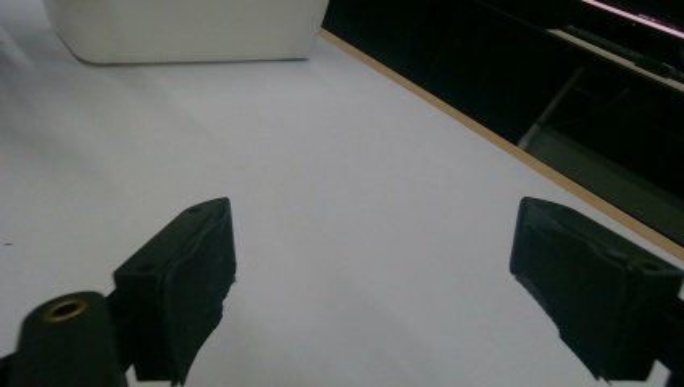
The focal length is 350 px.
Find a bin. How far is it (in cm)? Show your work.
Pixel: (186, 33)
Endpoints: (57, 32), (318, 32)
Size in the image = 318 − 57 = 261 px
Actual size ≈ 26.1 cm
Depth = focal length × actual size ÷ size in the image = 350 × 26.1 ÷ 261 = 35.0 cm
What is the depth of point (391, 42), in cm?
158.2
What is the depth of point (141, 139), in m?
0.245
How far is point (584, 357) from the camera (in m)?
0.074
